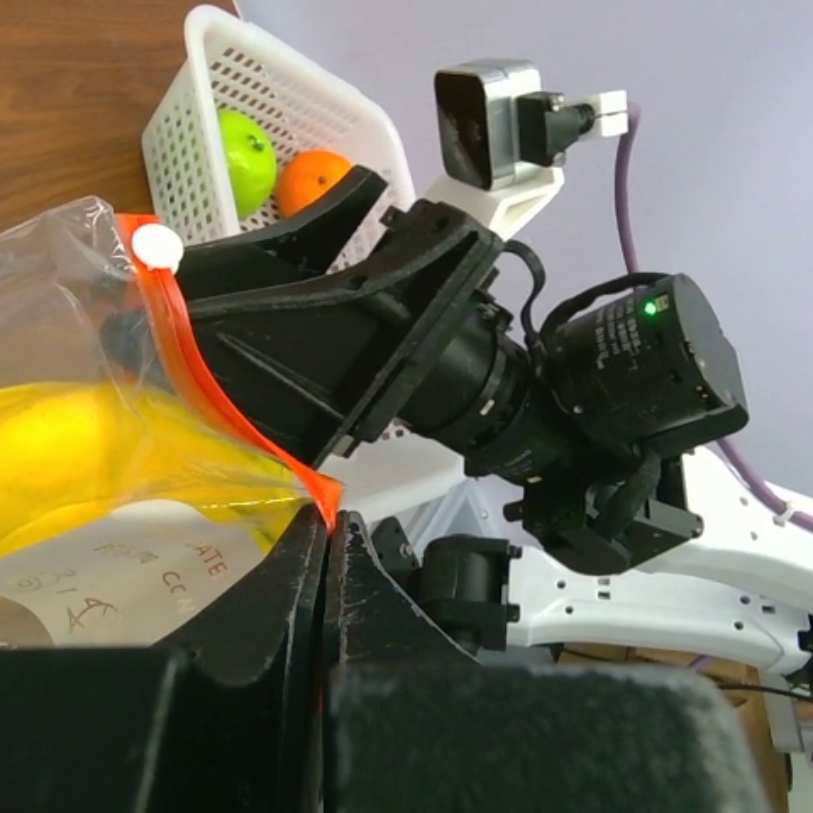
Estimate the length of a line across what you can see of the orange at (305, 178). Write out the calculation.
Physical span ≈ 6.4 cm
Endpoints: (278, 201), (336, 154)
Span in pixels = √((336 - 278)² + (201 - 154)²) = 75 px
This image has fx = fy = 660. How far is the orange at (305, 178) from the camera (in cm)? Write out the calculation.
Distance = focal length · physical span / span in pixels = 660 · 6.4 / 75 = 56.3 cm
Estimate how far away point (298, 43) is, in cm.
68.4
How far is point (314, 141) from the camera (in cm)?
59.0
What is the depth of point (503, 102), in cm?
22.6
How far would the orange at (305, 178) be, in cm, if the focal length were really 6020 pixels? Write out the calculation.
Distance = focal length · physical span / span in pixels = 6020 · 6.4 / 75 = 513.7 cm
